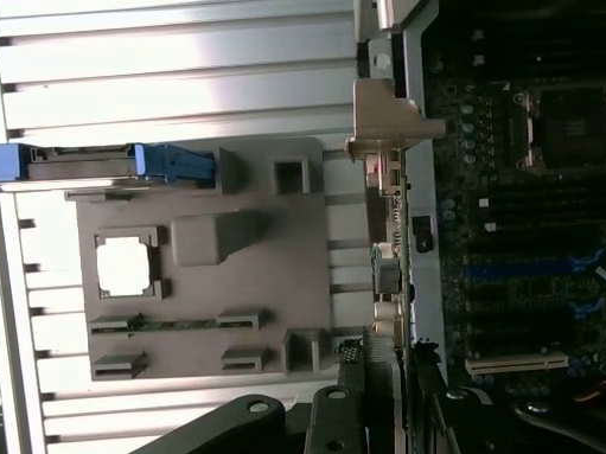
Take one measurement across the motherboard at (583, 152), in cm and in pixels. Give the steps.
True size ≈ 30.1 cm
Opposite edges: (581, 26), (587, 377)
Size in pixels = sqrt((587 - 581)^2 + (377 - 26)^2) = 351 px
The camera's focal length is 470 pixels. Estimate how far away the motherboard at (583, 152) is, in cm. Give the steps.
Distance from the camera = focal length * true size / size in pixels = 470 * 30.1 / 351 = 40.3 cm
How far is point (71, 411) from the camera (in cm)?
42.9
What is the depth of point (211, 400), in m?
0.428
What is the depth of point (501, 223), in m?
0.387
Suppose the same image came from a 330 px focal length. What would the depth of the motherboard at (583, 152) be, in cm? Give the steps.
Distance from the camera = focal length * true size / size in pixels = 330 * 30.1 / 351 = 28.3 cm
